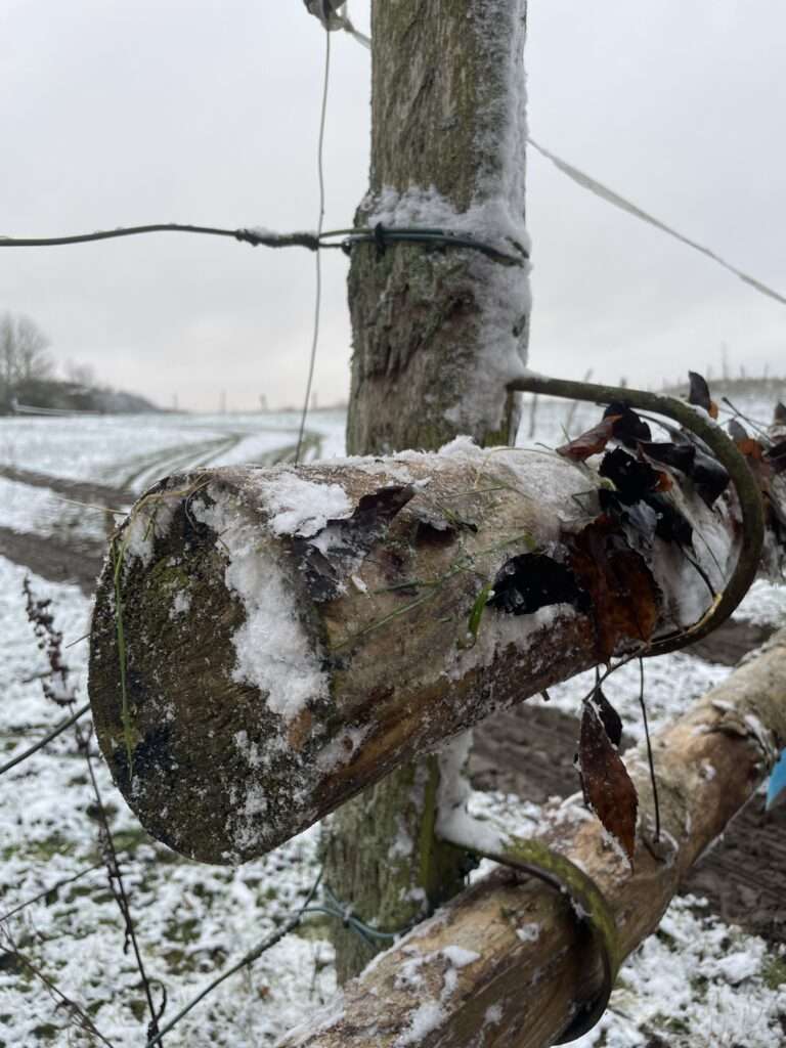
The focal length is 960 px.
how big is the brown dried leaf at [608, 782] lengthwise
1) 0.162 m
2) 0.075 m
2) 0.075 m
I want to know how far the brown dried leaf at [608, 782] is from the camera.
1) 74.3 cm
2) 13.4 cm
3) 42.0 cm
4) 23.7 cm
3) 42.0 cm
